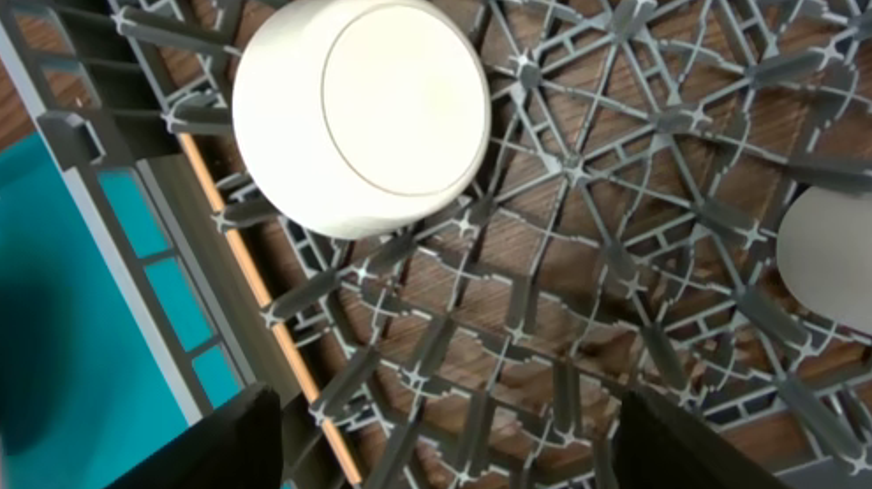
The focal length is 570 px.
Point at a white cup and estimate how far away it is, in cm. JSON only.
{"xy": [360, 85], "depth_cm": 22.7}
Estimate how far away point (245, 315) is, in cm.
33.1
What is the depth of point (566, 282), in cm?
33.2
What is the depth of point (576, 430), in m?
0.257
